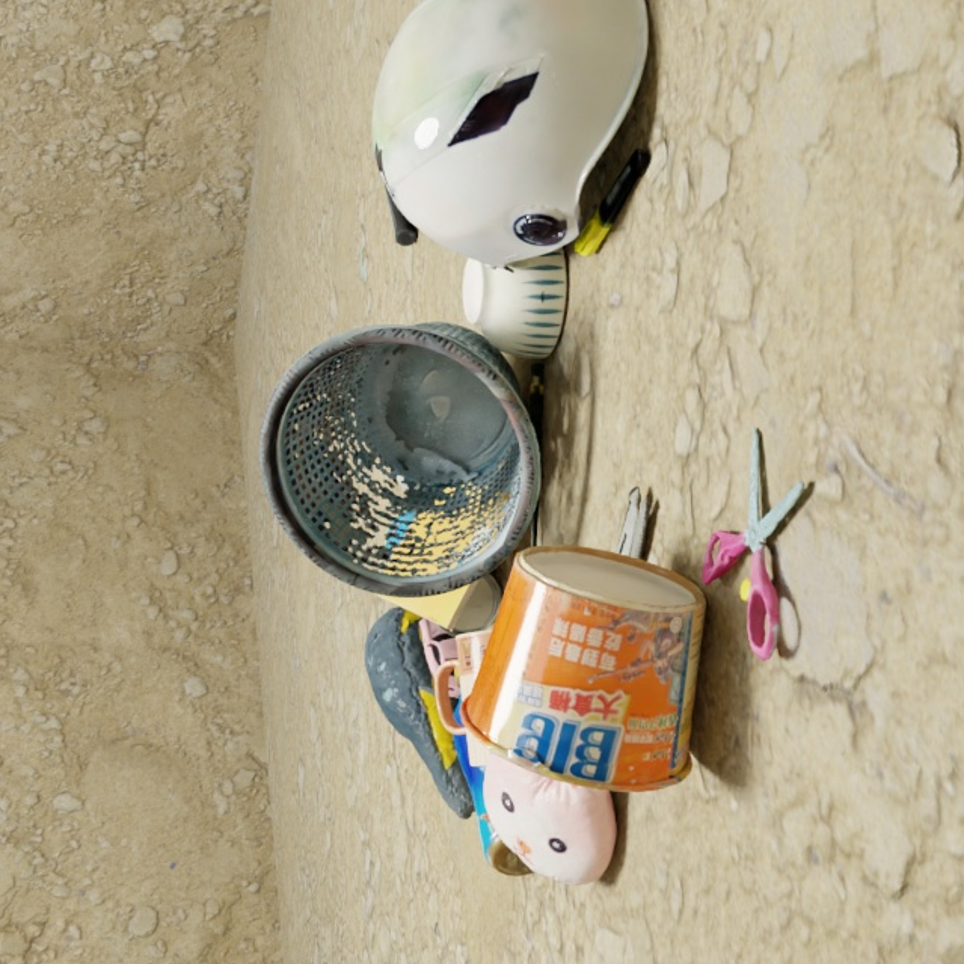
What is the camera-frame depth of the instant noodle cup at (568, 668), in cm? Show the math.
Edge pixels: (582, 547), (582, 785)
Actual size across the view ≈ 15.0 cm
Size in the image = 785 − 547 = 238 px
Focal length ≈ 1380 px
Depth = focal length × actual size ÷ size in the image = 1380 × 15.0 ÷ 238 = 87.0 cm
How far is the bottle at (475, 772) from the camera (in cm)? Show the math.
Edge pixels: (454, 671), (516, 877)
Actual size across the view ≈ 18.8 cm
Size in the image = √((516 − 454)² + (877 − 671)²) = 215 px
Depth = focal length × actual size ÷ size in the image = 1380 × 18.8 ÷ 215 = 120.7 cm
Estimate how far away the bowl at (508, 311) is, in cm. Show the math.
Edge pixels: (536, 256), (535, 360)
Actual size across the view ≈ 8.8 cm
Size in the image = √((536 − 535)² + (360 − 256)²) = 104 px
Depth = focal length × actual size ÷ size in the image = 1380 × 8.8 ÷ 104 = 116.8 cm
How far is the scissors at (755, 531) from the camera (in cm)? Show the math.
Edge pixels: (755, 430), (767, 659)
Actual size across the view ≈ 13.1 cm
Size in the image = √((767 − 755)² + (659 − 430)²) = 229 px
Depth = focal length × actual size ÷ size in the image = 1380 × 13.1 ÷ 229 = 78.9 cm
